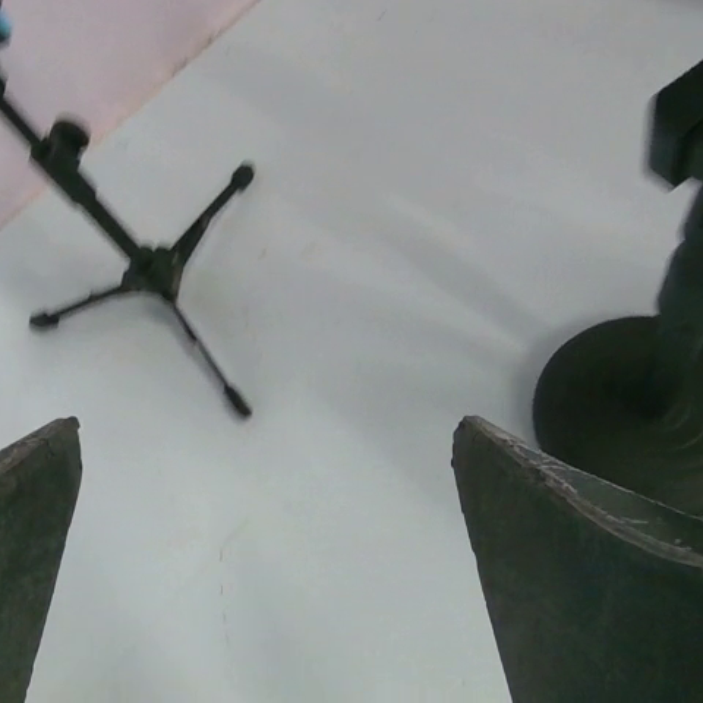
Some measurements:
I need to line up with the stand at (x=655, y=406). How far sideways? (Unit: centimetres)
Right 18.7cm.

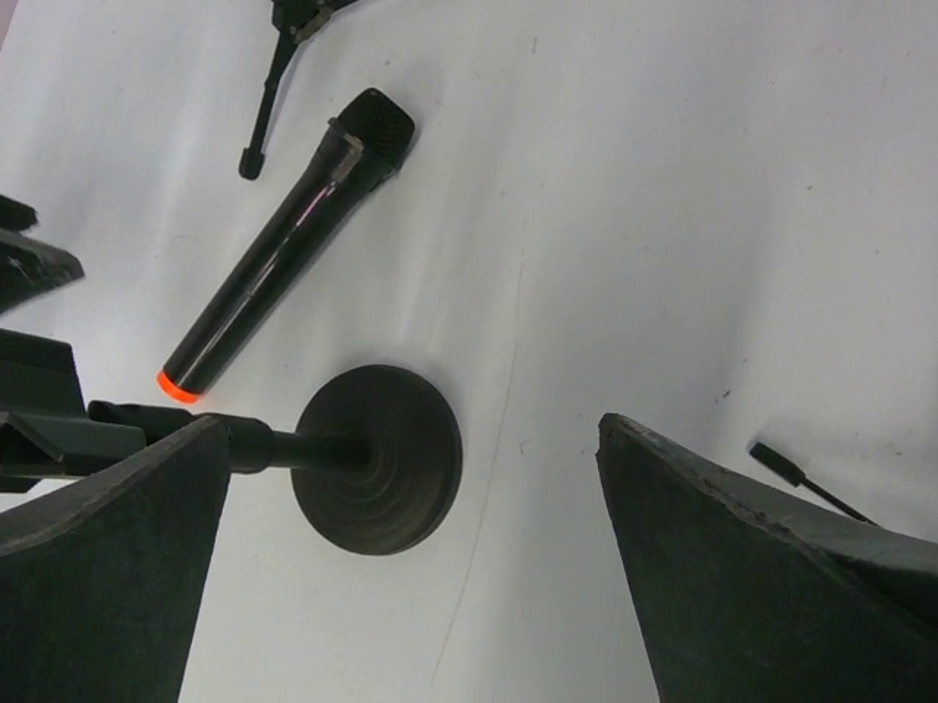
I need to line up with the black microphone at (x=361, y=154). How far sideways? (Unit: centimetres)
Left 3.2cm.

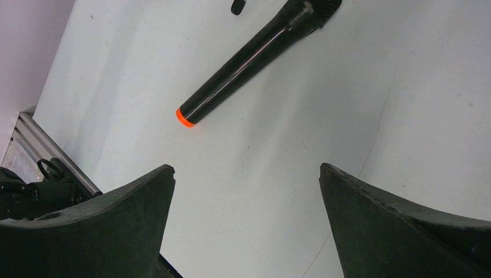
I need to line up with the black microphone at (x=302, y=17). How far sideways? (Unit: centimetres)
Right 5.8cm.

